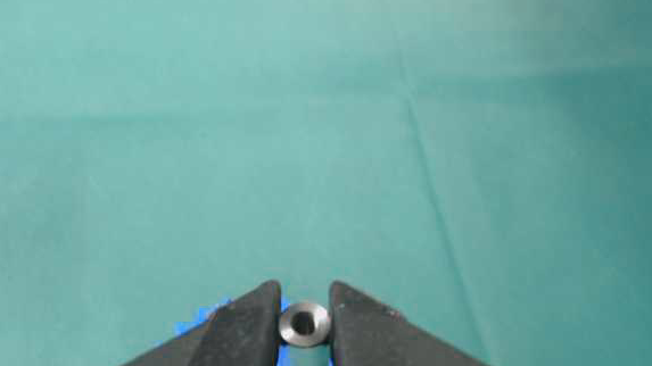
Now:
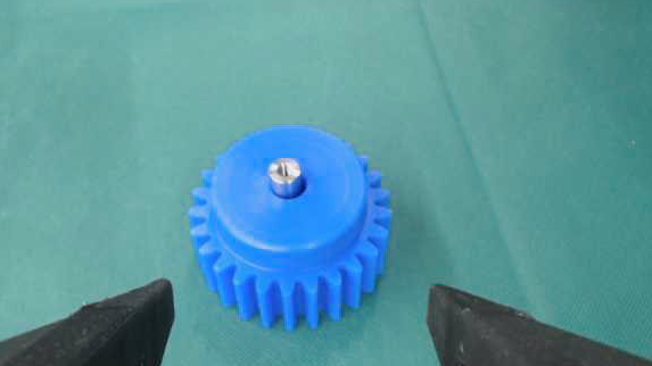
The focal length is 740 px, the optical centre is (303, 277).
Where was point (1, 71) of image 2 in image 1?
out of view
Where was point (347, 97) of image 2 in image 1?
[333, 239]
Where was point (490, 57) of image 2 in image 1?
[496, 199]
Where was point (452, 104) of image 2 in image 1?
[452, 253]
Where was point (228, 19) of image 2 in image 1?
[202, 139]
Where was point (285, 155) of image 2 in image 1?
hidden
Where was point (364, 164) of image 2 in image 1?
hidden
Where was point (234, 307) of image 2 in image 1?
out of view
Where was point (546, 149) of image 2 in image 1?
[559, 315]
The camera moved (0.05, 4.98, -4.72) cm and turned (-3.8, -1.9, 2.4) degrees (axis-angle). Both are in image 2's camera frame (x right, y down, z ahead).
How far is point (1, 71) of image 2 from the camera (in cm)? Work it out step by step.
Match in image 1: out of view, so can't triangulate
Depth by eye ≈ 37.4 cm
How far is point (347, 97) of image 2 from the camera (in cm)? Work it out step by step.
Match in image 1: (333, 239)
Lens distortion: small
With the camera's turn undone = (333, 239) rotated by (3.8, 1.9, -2.4) degrees = (355, 188)
Parallax in y = 188 − 97 = 91 px
Pixels from centre = 188 − 277 = -89 px
Depth = (focal length × move down − pixels from centre × move ahead) / parallax = (740 × 4.98 − (-89) × (-4.72)) / 91 = (3685.2 − 420.08) / 91 = 3265.12 / 91 = 35.9 cm
